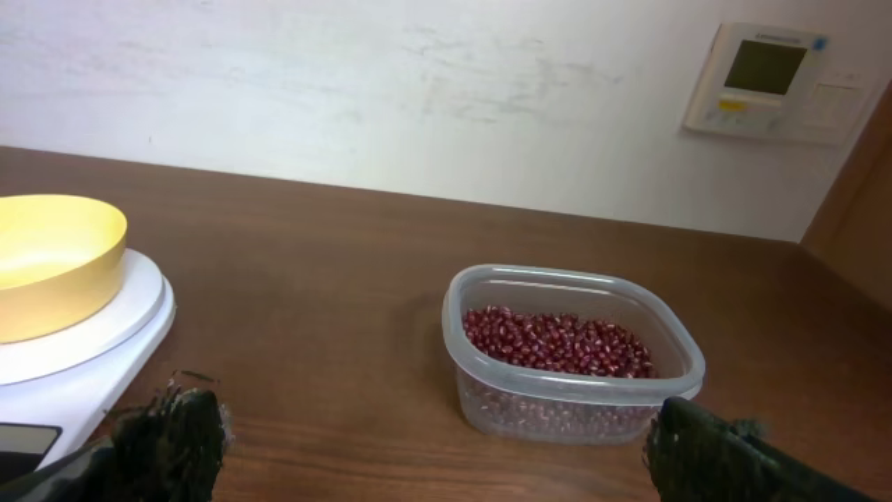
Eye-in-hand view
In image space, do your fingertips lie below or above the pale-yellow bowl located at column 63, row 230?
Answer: below
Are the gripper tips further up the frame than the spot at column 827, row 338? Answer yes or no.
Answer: no
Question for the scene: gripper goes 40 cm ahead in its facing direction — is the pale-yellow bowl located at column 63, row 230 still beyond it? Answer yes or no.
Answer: no
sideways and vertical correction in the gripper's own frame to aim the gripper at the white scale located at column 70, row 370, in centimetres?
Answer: 22.2 cm to the left / 10.4 cm down
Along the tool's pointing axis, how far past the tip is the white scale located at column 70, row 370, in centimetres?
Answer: 13.9 cm
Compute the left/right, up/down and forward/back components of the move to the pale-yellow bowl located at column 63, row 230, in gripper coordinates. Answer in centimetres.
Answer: 27.4 cm to the left / 5.0 cm down / 22.5 cm forward
